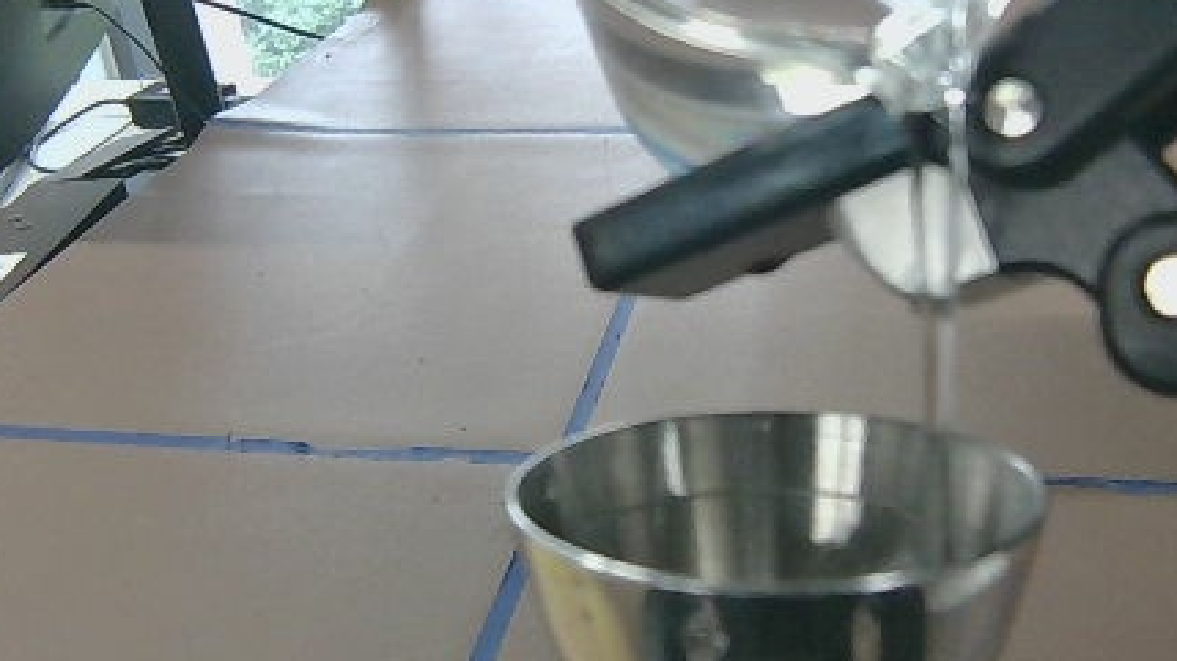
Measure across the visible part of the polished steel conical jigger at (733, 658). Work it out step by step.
Actual size: about 6.2 cm
Edge pixels: (561, 658), (994, 658)
Size in pixels = 994 - 561 = 433 px
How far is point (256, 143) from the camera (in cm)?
100.5
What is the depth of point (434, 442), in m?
0.63
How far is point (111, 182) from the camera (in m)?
1.04
